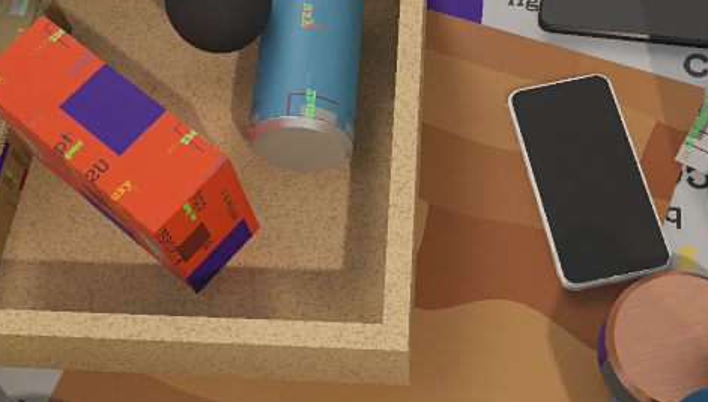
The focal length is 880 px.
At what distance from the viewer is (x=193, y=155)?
0.482 metres

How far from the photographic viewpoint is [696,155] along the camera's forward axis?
0.549m

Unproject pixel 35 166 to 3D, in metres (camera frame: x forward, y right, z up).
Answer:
(0.599, -0.216, 0.023)

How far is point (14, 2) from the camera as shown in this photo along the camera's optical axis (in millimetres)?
612

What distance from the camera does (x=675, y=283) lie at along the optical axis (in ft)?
1.622

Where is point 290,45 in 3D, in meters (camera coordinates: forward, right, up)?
(0.544, -0.039, 0.094)

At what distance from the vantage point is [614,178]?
1.821 feet

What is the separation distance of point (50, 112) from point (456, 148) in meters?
0.253

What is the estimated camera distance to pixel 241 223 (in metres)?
0.539

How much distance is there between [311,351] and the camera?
0.462 metres

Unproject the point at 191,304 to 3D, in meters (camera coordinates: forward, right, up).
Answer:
(0.546, -0.101, -0.065)

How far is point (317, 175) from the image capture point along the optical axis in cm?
57.9

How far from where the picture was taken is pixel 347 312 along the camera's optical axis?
536 millimetres
